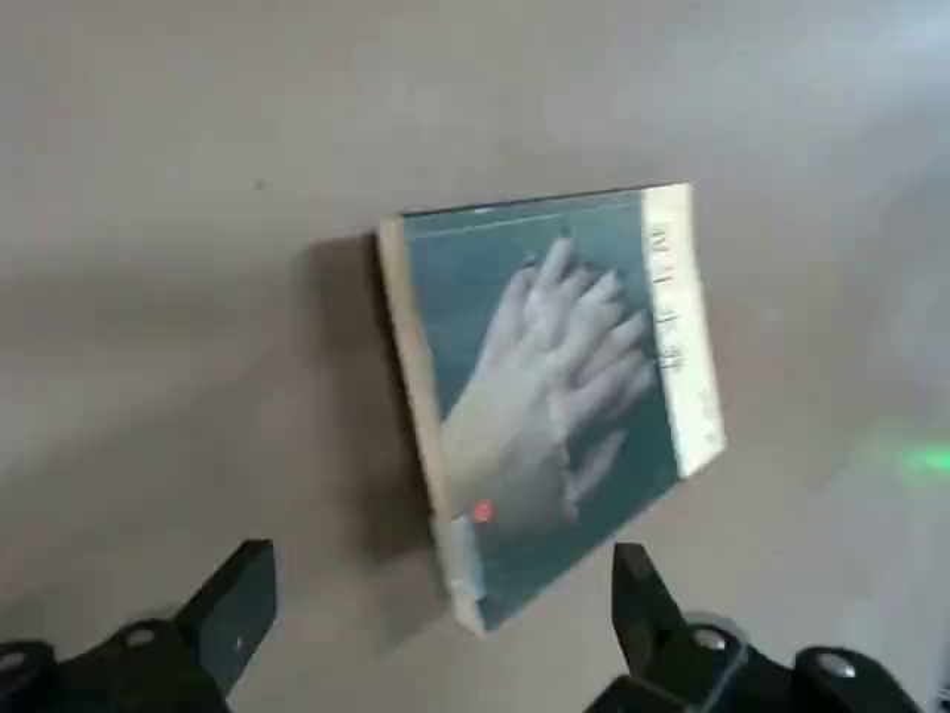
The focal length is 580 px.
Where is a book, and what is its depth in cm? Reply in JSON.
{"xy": [549, 315], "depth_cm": 25.2}
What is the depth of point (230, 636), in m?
0.116
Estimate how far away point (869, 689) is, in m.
0.084
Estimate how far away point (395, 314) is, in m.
0.207
